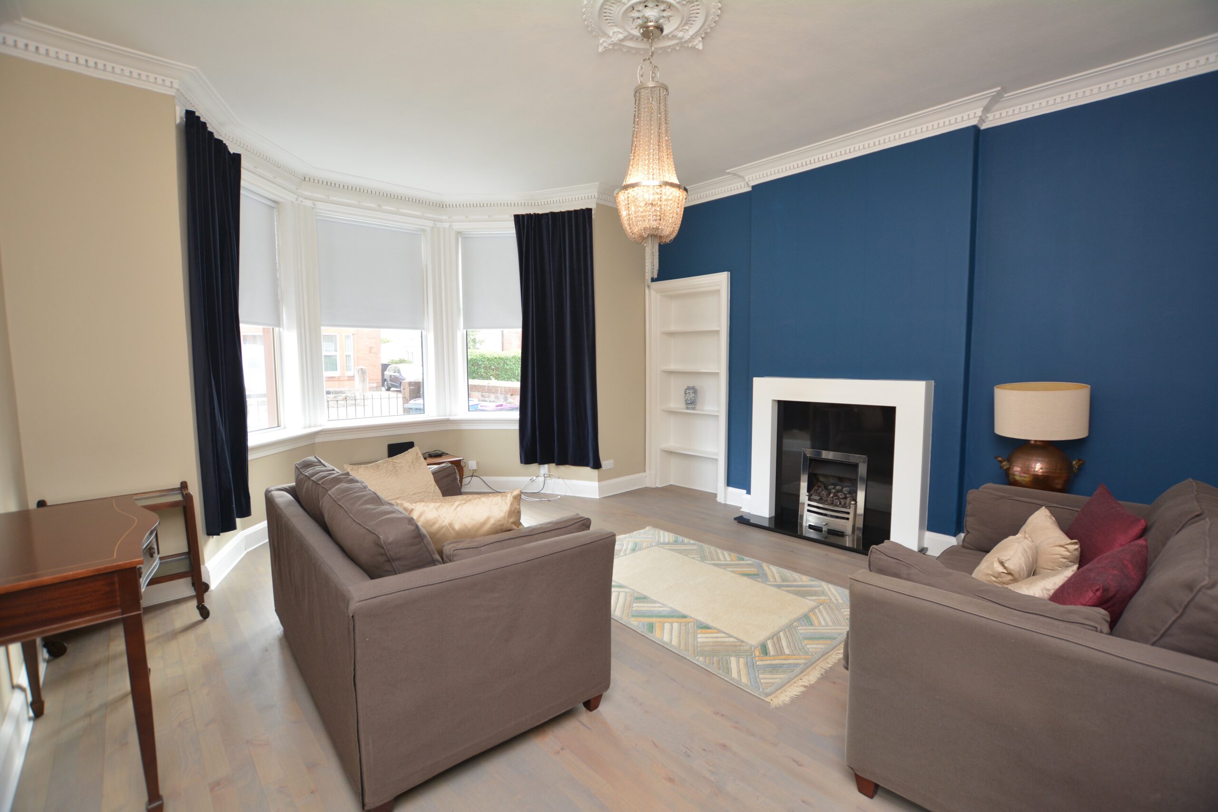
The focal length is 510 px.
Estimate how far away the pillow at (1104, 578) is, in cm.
152.0
